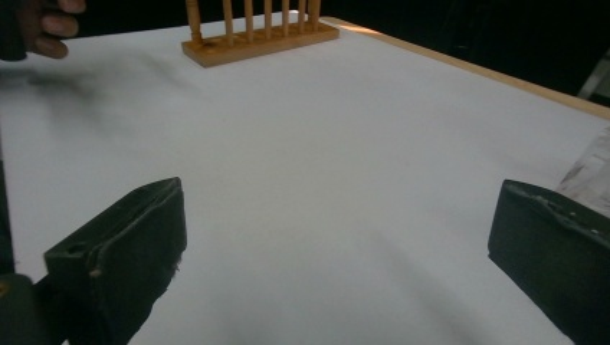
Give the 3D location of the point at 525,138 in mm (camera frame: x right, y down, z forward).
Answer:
(211, -32, 296)

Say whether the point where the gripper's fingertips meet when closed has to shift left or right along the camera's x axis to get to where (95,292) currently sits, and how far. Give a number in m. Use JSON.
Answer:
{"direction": "left", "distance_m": 0.046}

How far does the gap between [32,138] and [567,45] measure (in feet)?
7.547

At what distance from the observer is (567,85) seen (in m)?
1.777

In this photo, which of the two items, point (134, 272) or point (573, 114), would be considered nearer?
point (134, 272)

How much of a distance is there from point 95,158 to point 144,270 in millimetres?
222

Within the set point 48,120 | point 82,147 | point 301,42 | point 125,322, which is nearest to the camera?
point 125,322

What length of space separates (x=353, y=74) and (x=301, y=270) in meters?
0.297

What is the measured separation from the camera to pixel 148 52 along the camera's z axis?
17.00 inches

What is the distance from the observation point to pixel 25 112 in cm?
29.7

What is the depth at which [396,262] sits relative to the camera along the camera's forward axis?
7.17 inches

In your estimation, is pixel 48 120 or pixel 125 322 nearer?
pixel 125 322

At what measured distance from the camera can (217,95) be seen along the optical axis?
0.338 metres

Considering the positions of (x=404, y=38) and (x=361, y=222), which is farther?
(x=404, y=38)

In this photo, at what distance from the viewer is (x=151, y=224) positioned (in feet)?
0.232

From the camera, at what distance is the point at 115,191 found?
21.8 centimetres

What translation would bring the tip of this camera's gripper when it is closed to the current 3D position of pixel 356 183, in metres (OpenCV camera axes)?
(0.030, 0.002, 0.123)

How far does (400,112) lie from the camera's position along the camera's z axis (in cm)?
32.6

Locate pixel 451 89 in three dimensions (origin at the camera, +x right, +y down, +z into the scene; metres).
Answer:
(0.177, -0.099, 0.377)

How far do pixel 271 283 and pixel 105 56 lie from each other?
41.2 centimetres

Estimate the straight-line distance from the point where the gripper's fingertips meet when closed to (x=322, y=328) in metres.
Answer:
0.079

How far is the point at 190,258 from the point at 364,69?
0.333 metres

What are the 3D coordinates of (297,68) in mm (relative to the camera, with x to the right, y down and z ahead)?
(-10, -135, 408)

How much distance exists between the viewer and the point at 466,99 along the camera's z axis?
1.173 feet

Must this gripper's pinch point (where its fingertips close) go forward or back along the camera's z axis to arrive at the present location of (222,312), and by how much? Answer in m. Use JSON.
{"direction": "forward", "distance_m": 0.042}

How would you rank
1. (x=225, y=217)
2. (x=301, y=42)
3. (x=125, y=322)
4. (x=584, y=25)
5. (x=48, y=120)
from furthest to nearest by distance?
(x=584, y=25) > (x=301, y=42) > (x=48, y=120) > (x=225, y=217) > (x=125, y=322)

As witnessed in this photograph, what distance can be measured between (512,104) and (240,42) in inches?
13.82
